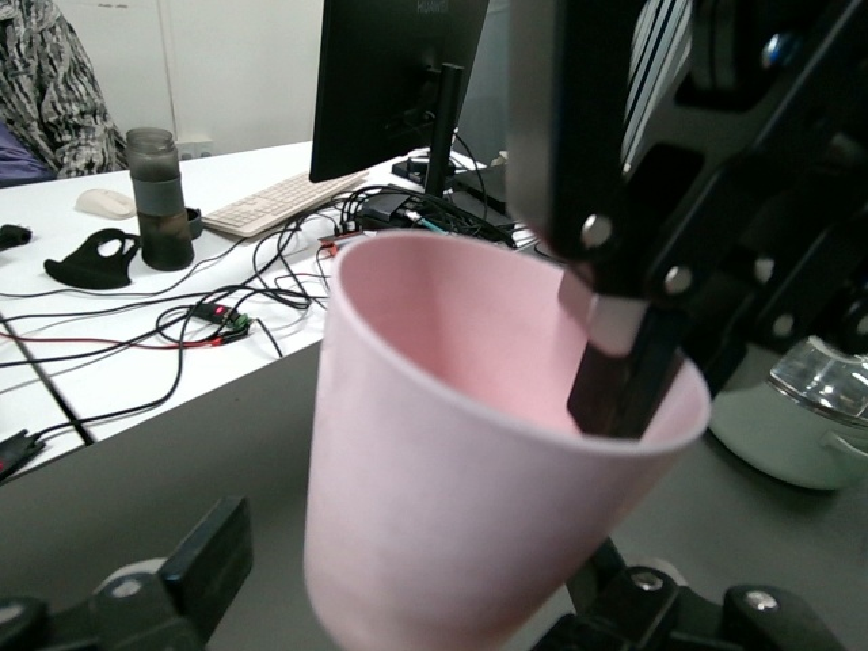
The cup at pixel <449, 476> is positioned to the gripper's right.
